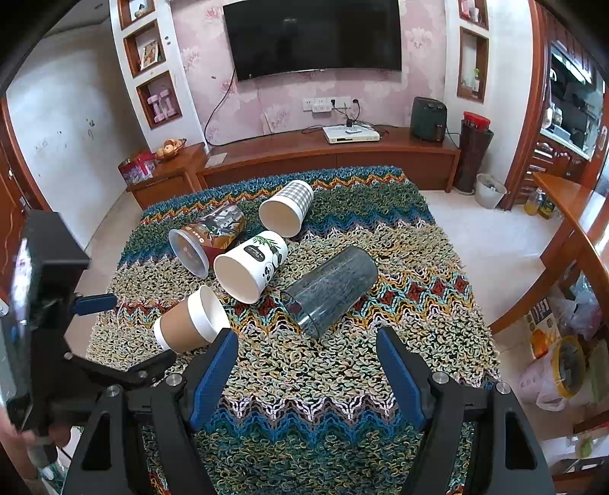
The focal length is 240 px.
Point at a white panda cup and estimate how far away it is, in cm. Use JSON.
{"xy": [244, 270], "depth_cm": 25.6}
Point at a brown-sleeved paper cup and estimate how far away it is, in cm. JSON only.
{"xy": [191, 325], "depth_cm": 22.9}
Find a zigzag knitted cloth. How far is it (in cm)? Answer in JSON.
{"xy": [307, 416], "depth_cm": 21.4}
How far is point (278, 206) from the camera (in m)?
0.334
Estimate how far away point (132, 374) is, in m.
0.117
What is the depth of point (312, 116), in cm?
137.3
